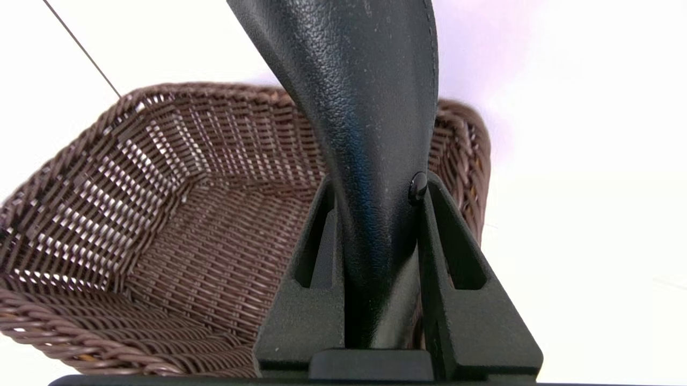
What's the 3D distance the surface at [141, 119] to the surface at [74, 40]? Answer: 243 mm.
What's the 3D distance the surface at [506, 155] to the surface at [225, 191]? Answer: 251 mm.
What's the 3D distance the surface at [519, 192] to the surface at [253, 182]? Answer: 231 mm.
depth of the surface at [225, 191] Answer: 339 mm.
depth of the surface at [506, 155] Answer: 221 mm.
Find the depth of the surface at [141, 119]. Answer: 298 mm.
